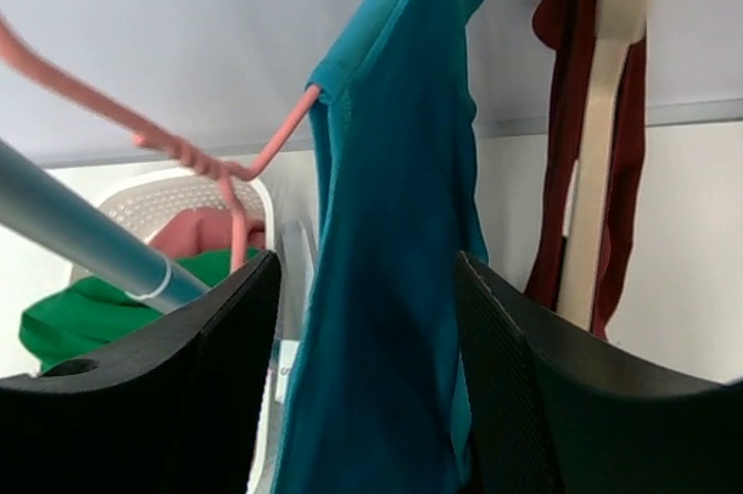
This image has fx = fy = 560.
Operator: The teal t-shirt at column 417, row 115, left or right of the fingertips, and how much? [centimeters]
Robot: right 2.4
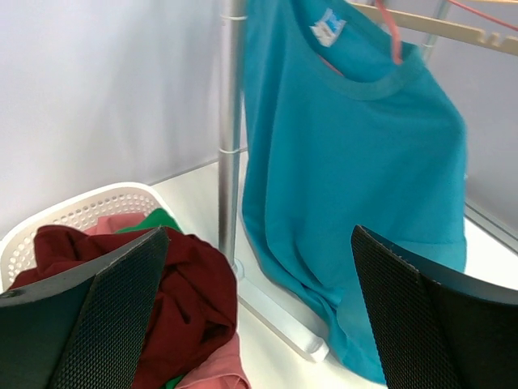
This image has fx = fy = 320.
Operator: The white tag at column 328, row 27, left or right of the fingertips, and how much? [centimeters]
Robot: right 5.8
